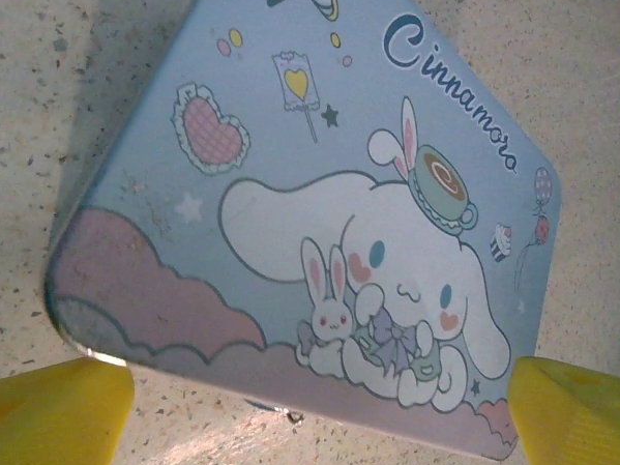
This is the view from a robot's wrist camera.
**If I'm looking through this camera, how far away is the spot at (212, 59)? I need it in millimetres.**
~88 millimetres

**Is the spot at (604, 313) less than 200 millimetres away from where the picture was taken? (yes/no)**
no

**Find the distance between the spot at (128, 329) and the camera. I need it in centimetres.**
~7.6 centimetres

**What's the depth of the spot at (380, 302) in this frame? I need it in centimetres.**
~11.6 centimetres

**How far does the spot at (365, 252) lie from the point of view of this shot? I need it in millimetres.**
~113 millimetres

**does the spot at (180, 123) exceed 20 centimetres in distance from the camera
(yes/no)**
no

